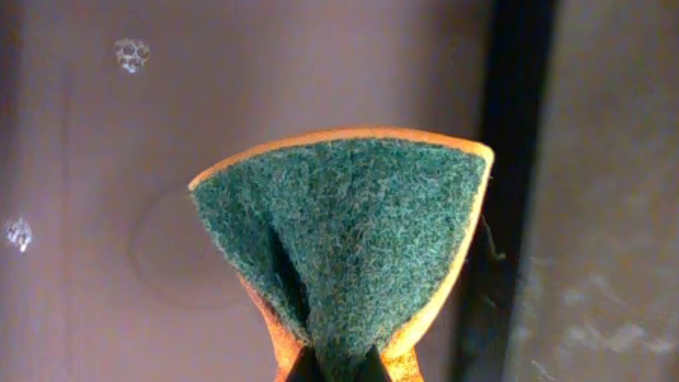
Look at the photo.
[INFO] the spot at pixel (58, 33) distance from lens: 16.6 centimetres
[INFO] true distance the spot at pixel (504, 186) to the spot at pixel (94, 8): 15.2 centimetres
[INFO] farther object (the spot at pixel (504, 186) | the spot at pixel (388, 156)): The spot at pixel (504, 186)
